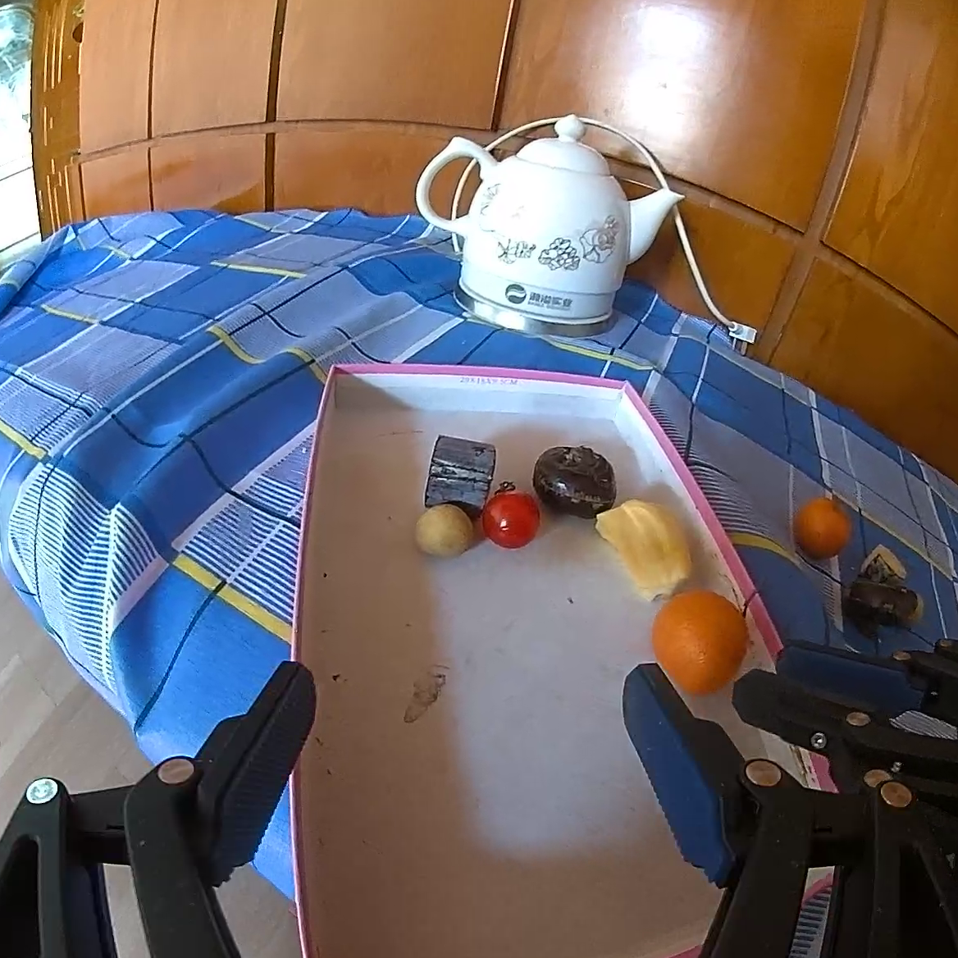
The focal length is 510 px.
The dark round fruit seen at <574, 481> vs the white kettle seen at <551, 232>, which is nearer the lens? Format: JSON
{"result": "dark round fruit"}
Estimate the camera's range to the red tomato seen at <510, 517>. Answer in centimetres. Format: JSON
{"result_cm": 22.0}
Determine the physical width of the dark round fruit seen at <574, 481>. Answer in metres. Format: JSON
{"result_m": 0.042}
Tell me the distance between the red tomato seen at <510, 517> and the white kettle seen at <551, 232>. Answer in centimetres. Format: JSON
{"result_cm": 26.8}
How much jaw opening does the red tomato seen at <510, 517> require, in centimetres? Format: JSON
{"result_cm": 2.6}
